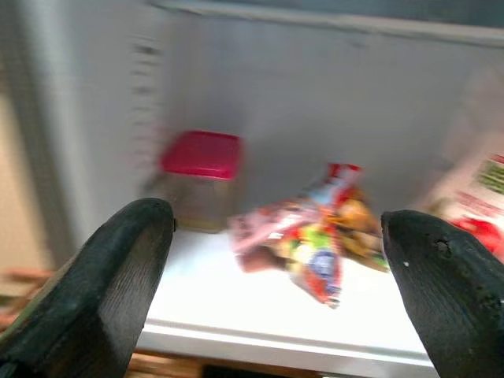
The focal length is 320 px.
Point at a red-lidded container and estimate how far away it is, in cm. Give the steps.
Position in the image: (201, 163)
Edges: (167, 176), (237, 186)
Apparent size = √((237 - 167)² + (186 - 176)²) = 71 px
Real size ≈ 5.8 cm
Distance from the camera = focal length × real size / apparent size = 320 × 5.8 / 71 = 26.1 cm
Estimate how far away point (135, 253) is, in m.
0.071
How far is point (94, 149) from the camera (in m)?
0.165
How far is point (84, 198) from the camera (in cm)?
16.9
